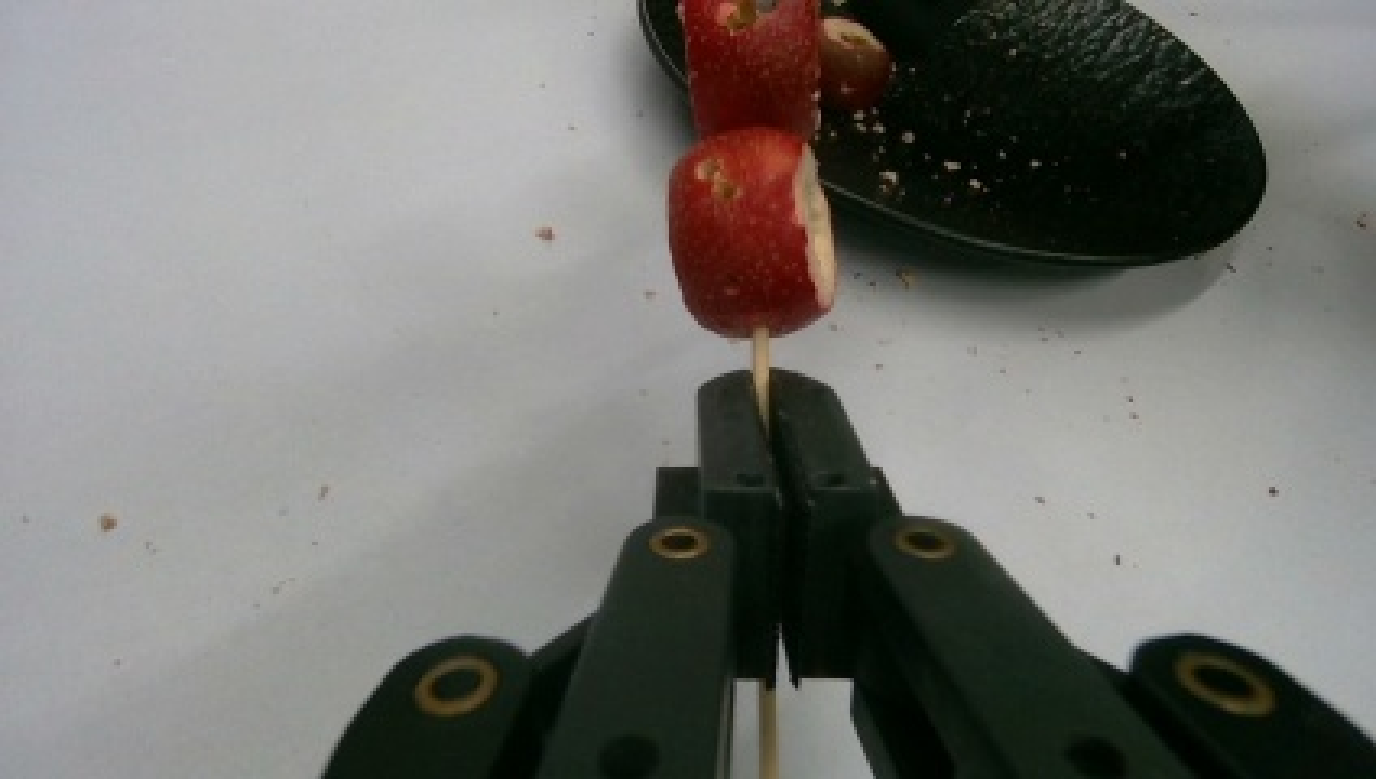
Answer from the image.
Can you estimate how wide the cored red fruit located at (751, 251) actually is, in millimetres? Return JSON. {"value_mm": 20}
